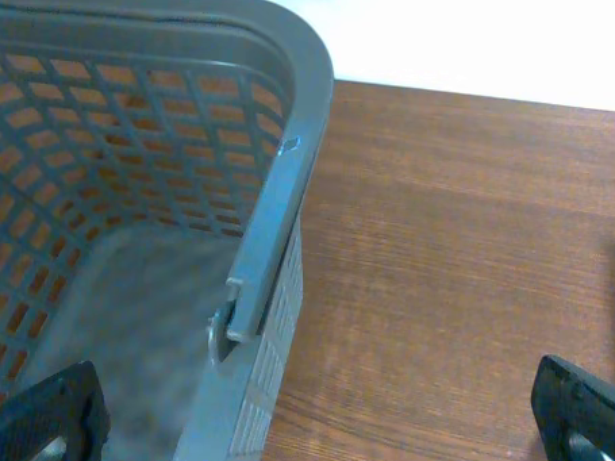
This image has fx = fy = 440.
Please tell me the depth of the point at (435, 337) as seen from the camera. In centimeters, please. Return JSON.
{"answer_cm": 41.4}
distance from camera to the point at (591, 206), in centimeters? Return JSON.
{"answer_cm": 45.8}
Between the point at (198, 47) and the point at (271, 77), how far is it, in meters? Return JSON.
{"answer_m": 0.053}
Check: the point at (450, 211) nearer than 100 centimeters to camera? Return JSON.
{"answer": true}
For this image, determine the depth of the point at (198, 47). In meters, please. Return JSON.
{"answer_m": 0.261}
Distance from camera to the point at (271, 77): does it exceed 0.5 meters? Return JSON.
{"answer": false}
